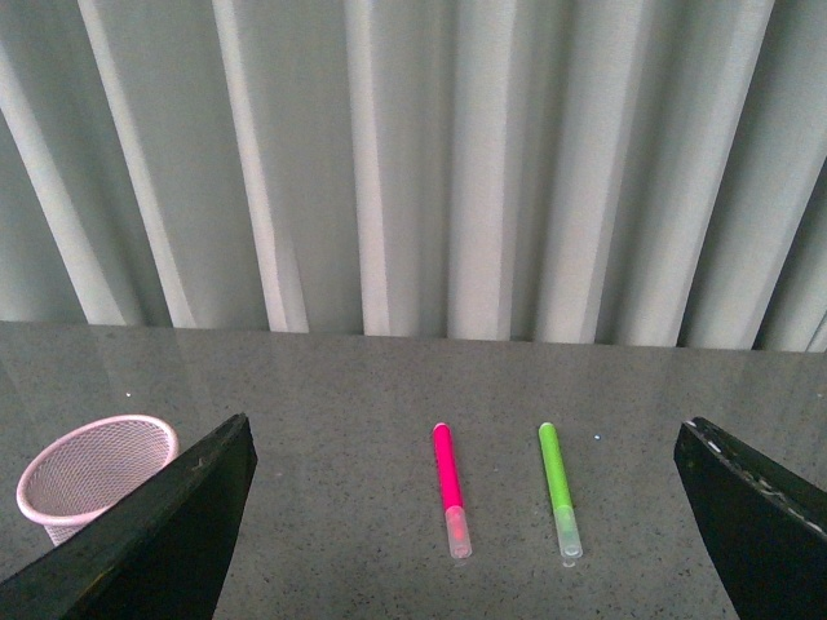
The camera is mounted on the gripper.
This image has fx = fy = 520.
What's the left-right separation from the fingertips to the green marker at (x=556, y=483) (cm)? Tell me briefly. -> Looks like 10.9 centimeters right.
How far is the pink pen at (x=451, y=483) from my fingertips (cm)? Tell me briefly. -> 34.5 centimeters, roughly.
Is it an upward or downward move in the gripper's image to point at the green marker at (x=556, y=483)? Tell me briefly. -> Direction: down.
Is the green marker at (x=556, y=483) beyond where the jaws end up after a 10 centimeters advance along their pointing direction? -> Yes.
